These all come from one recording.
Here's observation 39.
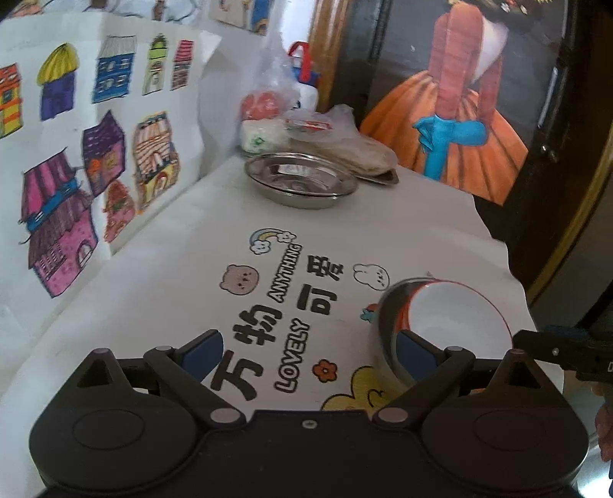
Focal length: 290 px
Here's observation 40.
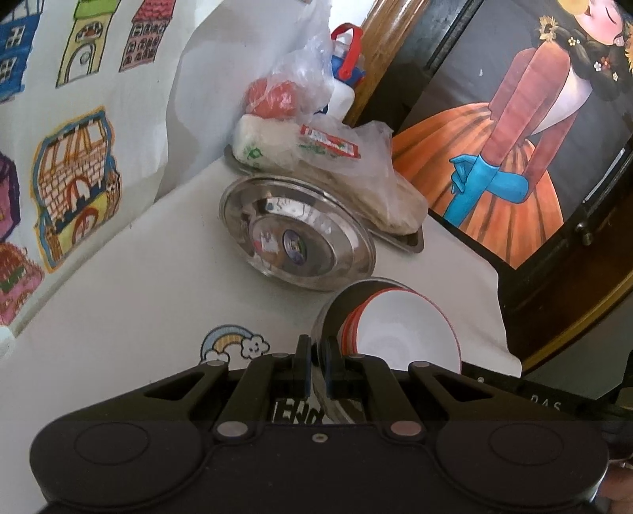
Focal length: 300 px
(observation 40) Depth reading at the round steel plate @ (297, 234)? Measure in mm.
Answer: 315
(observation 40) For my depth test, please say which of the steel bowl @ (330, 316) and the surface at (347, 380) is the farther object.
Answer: steel bowl @ (330, 316)
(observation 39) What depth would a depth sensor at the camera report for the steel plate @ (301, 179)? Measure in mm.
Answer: 432
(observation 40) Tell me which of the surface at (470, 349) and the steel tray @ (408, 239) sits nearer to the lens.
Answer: surface at (470, 349)
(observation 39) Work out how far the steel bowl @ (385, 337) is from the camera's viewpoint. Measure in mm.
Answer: 172
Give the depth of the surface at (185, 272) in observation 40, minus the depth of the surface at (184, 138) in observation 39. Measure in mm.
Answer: -87
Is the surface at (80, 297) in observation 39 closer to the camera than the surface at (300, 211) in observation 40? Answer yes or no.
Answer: yes
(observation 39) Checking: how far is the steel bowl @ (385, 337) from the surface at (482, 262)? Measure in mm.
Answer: 296
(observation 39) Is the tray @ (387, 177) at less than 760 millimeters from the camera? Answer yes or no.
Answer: yes
